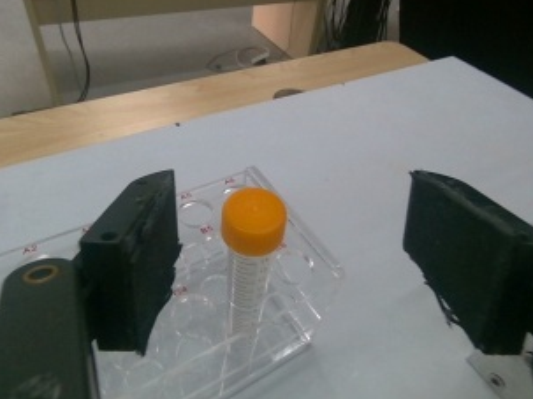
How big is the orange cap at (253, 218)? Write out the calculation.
Actual span ~ 2.1 cm
Edges: (253, 188), (253, 255)
Span in pixels = 255 - 188 = 67 px
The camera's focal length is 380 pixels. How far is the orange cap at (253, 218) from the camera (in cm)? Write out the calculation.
Distance = focal length * actual span / span in pixels = 380 * 2.1 / 67 = 11.9 cm
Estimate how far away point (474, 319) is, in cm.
7.9
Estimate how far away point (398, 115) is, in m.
0.40
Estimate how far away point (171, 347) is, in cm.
13.9
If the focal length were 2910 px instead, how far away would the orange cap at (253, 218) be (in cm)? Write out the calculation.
Distance = focal length * actual span / span in pixels = 2910 * 2.1 / 67 = 91.2 cm
